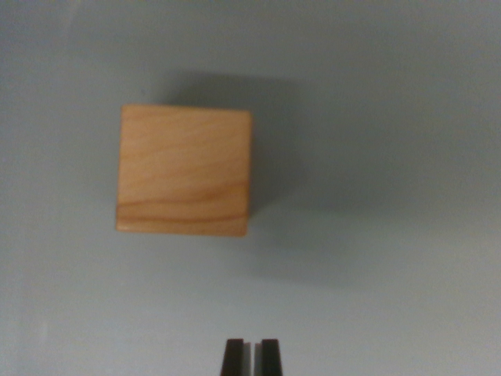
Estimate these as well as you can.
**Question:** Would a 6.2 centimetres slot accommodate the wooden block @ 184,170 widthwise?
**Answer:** yes

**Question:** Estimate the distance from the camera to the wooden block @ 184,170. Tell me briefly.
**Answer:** 16.3 centimetres, roughly.

